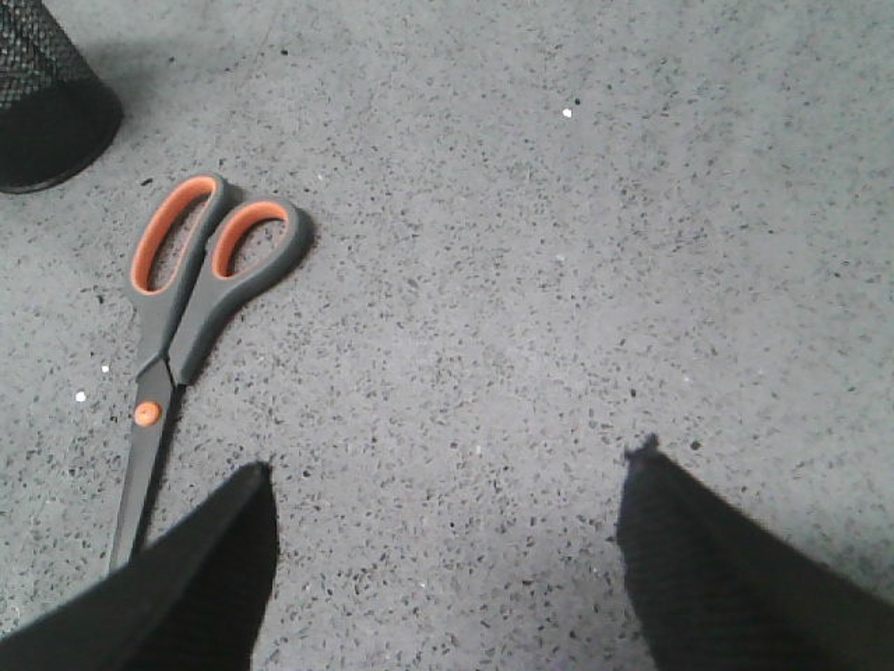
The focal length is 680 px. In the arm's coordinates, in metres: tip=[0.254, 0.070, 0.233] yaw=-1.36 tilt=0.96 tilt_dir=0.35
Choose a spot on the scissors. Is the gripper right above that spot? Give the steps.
Scissors: pixel (185, 313)
Spot straight below the gripper: (533, 627)
Error right in the image ≈ -0.134 m
Error up in the image ≈ 0.128 m
Image right, in the arm's axes = (cos(yaw), sin(yaw)) = (cos(-1.36), sin(-1.36)) = (0.209, -0.978)
Image up, in the arm's axes = (-sin(yaw), cos(yaw)) = (0.978, 0.209)
Move = error right × image right + error up × image up = -0.134 × (0.209, -0.978) + 0.128 × (0.978, 0.209) = (0.097, 0.158) m
New position = tip + move = (0.254, 0.070) + (0.097, 0.158) = (0.351, 0.228) m
Length of the move = √(0.097² + 0.158²) = 0.185 m
Lined up (within 0.02 m)? 0.185 ≥ 0.02, so no
